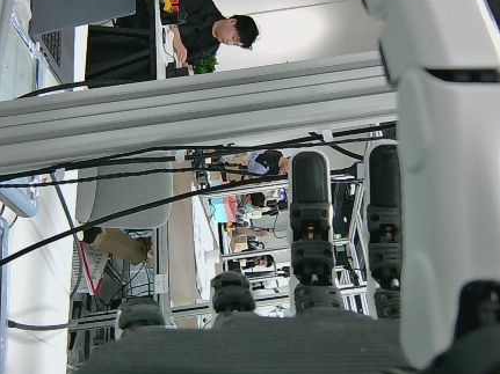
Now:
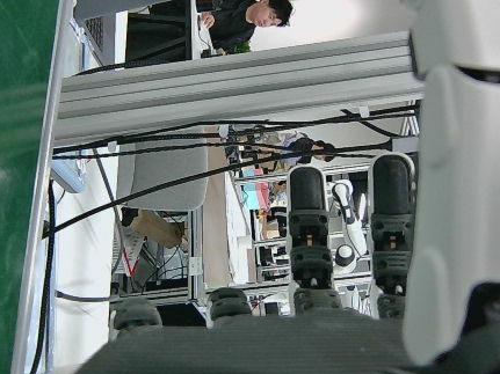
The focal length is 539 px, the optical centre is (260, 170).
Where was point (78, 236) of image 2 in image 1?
[33, 263]
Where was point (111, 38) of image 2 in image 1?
[70, 53]
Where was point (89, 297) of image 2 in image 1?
[45, 324]
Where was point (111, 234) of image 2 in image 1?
[70, 258]
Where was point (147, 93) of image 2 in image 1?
[98, 116]
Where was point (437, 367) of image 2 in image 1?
on the gripper
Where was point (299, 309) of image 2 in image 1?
on the gripper
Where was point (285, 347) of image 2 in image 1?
on the gripper
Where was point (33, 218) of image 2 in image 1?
out of view
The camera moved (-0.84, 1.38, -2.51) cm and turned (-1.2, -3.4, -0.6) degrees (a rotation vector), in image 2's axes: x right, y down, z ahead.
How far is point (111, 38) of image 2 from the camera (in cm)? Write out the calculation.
In image 1: (70, 53)
Lens distortion: small
Corrected for the turn = (70, 53) rotated by (1.2, 3.4, 0.6) degrees = (106, 42)
Disparity in x = 106 - 111 = -5 px, too small to triangulate
Estimated depth ≈ 136.7 cm
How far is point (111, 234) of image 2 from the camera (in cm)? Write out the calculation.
In image 1: (70, 258)
Lens distortion: small
Corrected for the turn = (70, 258) rotated by (1.2, 3.4, 0.6) degrees = (105, 243)
Disparity in y = 243 - 234 = 9 px, too small to triangulate
Estimated depth ≈ 122.6 cm
